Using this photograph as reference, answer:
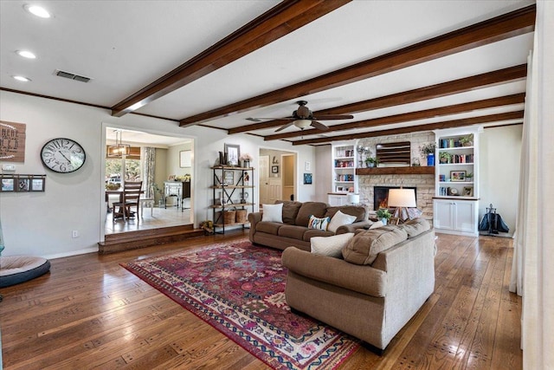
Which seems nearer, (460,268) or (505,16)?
(505,16)

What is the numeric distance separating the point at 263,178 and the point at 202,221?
16.2ft

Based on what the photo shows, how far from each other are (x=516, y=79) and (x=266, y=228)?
4129 millimetres

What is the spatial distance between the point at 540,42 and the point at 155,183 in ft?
38.2

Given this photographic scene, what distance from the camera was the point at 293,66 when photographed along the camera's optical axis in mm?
3154

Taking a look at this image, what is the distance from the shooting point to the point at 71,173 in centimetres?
464

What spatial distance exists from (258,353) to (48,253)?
4.31 m

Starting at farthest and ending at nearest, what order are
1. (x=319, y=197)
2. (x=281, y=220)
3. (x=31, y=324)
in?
(x=319, y=197) > (x=281, y=220) > (x=31, y=324)

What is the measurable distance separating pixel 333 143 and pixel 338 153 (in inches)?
18.9

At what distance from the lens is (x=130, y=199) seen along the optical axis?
6.82 metres

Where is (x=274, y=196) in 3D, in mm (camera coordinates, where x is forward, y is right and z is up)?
(10672, -86, -446)

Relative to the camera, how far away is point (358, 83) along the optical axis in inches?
147

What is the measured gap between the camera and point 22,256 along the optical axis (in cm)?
388

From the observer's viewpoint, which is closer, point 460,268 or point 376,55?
point 376,55

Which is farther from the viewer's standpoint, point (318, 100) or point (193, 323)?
point (318, 100)

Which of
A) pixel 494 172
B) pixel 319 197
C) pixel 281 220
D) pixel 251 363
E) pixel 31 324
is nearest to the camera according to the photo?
pixel 251 363

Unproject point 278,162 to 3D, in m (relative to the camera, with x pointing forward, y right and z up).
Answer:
(10.61, 0.05, 0.89)

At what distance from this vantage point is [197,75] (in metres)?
3.02

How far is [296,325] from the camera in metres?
2.43

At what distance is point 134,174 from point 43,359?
9970 millimetres

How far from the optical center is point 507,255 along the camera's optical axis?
4.65 m

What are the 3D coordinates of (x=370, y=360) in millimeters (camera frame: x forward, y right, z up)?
(1991, 694, -1293)

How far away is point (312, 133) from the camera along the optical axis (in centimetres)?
689
